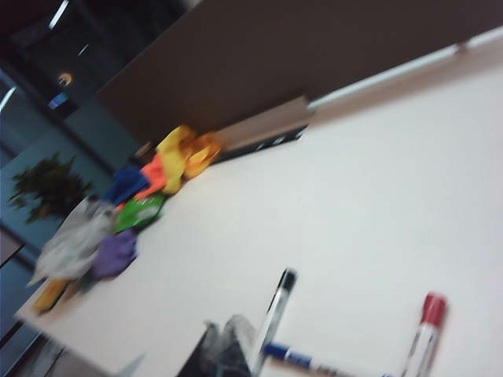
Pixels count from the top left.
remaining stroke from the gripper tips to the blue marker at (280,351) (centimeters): 16.6
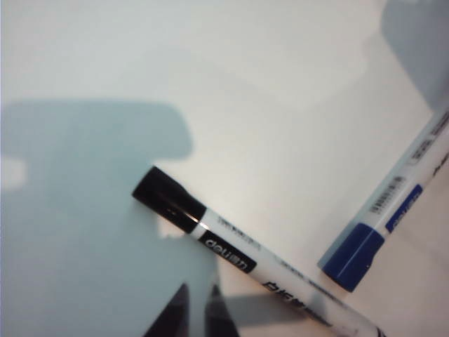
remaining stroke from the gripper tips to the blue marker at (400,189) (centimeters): 7.1
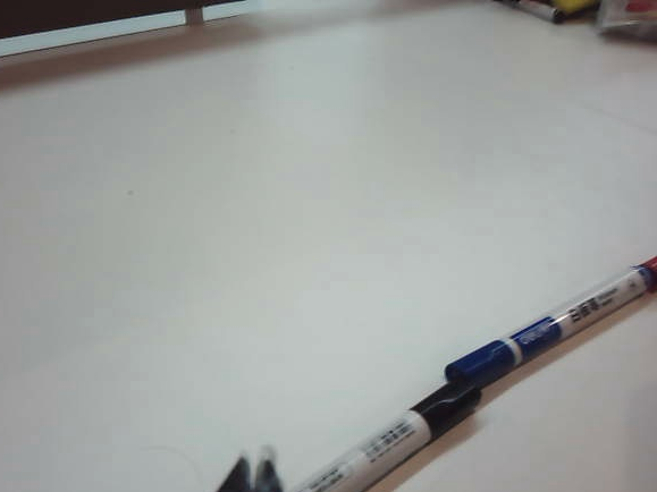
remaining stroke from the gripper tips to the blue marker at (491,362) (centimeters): 12.4
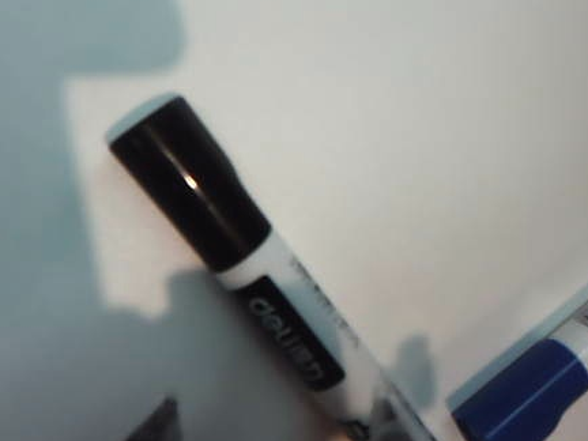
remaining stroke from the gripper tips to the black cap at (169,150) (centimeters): 3.3
